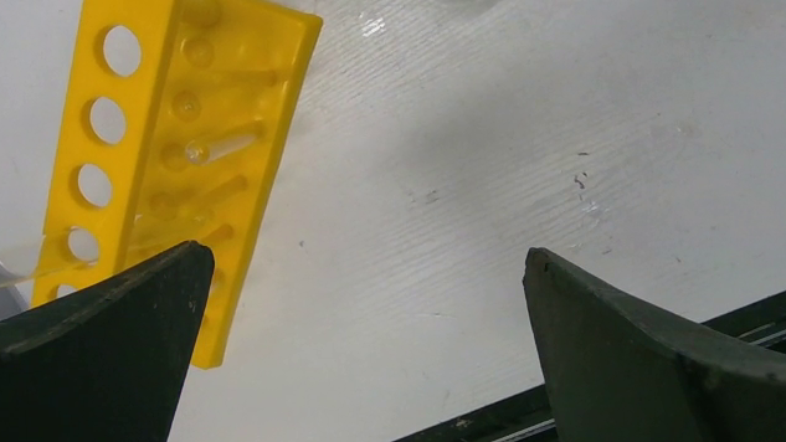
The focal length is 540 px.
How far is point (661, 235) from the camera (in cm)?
30.2
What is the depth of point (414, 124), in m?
0.307
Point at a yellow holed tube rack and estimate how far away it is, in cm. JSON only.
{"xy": [205, 98], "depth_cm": 30.6}
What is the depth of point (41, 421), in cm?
7.7
